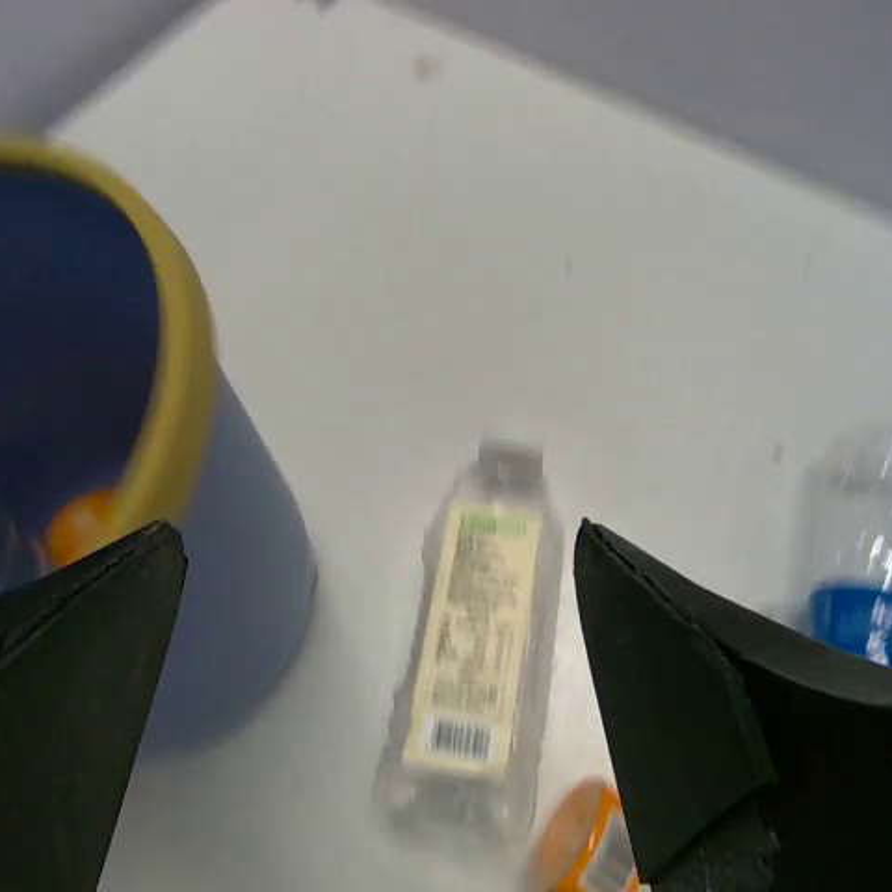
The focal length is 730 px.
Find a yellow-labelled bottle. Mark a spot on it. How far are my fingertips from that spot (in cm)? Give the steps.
Where the fingertips would meet: at (378, 538), depth ≈ 14.9 cm
Yellow-labelled bottle: at (474, 679), depth ≈ 37.8 cm
Ahead = object depth - fingertip depth = 37.8 - 14.9 = 22.9 cm
Right of the fingertips ≈ 4.0 cm
Down from the fingertips ≈ 9.9 cm
Distance = √(ahead² + right² + down²) = √(22.9² + 4.0² + 9.9²) = 25.3 cm
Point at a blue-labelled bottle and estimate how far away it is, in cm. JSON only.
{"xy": [874, 558], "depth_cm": 44.8}
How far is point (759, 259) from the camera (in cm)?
56.1
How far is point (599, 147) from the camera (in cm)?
63.3
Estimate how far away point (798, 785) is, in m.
0.07
